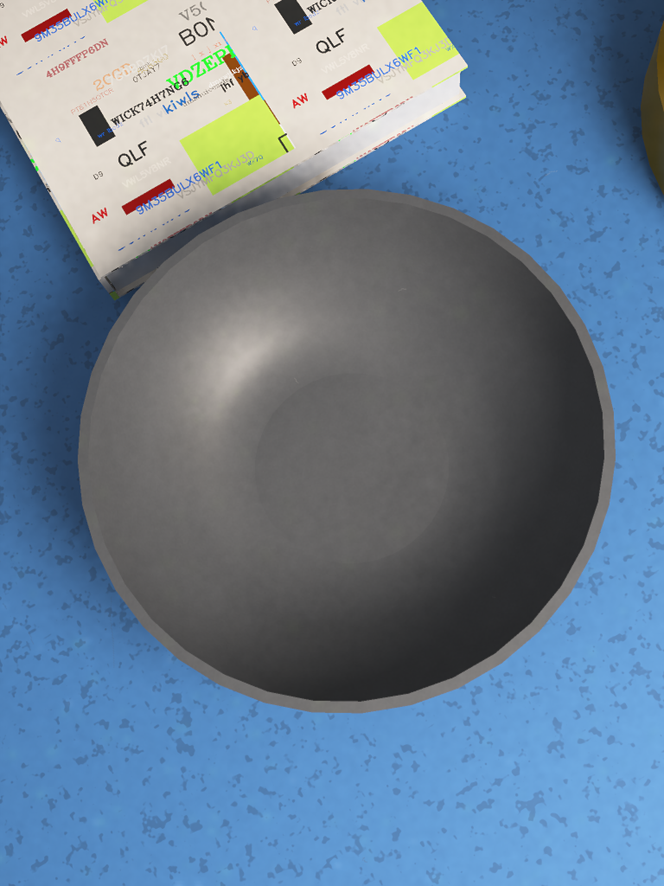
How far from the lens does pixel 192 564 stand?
1.077 feet

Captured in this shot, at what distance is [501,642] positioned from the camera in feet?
0.962

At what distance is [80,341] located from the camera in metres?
0.366

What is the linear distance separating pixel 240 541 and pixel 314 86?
149 mm

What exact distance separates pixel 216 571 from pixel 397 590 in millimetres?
54

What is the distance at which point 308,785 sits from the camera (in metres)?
0.327

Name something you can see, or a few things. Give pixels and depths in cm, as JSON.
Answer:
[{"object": "bowl", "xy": [347, 451], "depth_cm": 34.5}]

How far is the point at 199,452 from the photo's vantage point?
344 mm

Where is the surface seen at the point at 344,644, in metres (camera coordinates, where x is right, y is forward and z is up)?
(0.004, 0.320, -0.058)

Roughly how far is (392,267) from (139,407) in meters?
0.088

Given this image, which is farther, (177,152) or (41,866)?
(177,152)

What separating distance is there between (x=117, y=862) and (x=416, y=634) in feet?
0.365

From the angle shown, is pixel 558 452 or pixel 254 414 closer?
pixel 558 452

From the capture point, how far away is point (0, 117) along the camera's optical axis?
38.9cm

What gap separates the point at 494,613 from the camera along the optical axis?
1.015 ft

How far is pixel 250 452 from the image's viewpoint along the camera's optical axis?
13.70 inches

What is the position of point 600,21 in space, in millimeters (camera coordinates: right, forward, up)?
(91, 377, 143)

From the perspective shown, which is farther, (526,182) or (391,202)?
(526,182)
